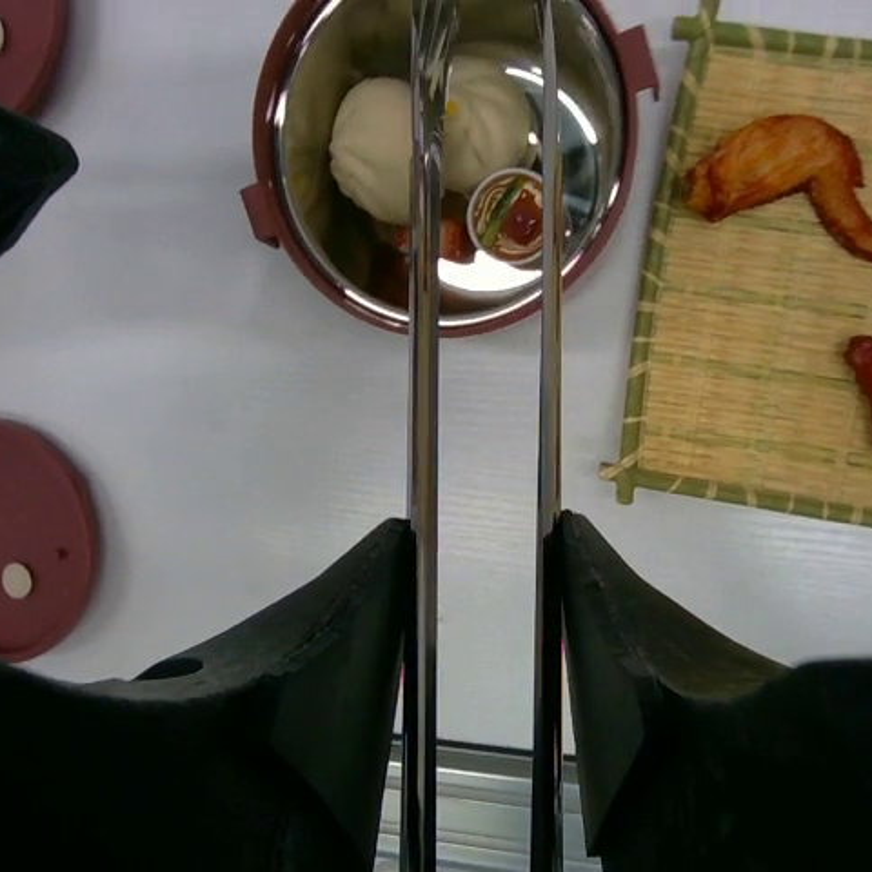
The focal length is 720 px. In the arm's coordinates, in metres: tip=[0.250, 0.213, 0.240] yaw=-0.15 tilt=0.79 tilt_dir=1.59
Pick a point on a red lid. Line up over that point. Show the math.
Red lid: at (0, 46)
Where the gripper would land: (575, 438)
Gap right in the image ≈ -0.295 m
Gap up in the image ≈ 0.205 m
Image right, in the arm's axes = (cos(yaw), sin(yaw)) = (cos(-0.15), sin(-0.15)) = (0.989, -0.149)
Image up, in the arm's axes = (-sin(yaw), cos(yaw)) = (0.149, 0.989)
Move = gap right * image right + gap up * image up = -0.295 * (0.989, -0.149) + 0.205 * (0.149, 0.989) = (-0.261, 0.247) m
New position = tip + move = (0.250, 0.213) + (-0.261, 0.247) = (-0.011, 0.460) m
Distance to move = sqrt((-0.261)^2 + 0.247^2) = 0.359 m
Lined up already (within 0.02 m)? 0.359 >= 0.02, so no
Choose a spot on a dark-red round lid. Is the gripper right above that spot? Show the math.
Dark-red round lid: at (11, 527)
Where the gripper would land: (575, 438)
Gap right in the image ≈ -0.334 m
Gap up in the image ≈ -0.054 m
Image right, in the arm's axes = (cos(yaw), sin(yaw)) = (cos(-0.15), sin(-0.15)) = (0.989, -0.149)
Image up, in the arm's axes = (-sin(yaw), cos(yaw)) = (0.149, 0.989)
Move = gap right * image right + gap up * image up = -0.334 * (0.989, -0.149) + (-0.054) * (0.149, 0.989) = (-0.338, -0.004) m
New position = tip + move = (0.250, 0.213) + (-0.338, -0.004) = (-0.088, 0.209) m
Distance to move = sqrt((-0.338)^2 + (-0.004)^2) = 0.338 m
Lined up (within 0.02 m)? 0.338 >= 0.02, so no
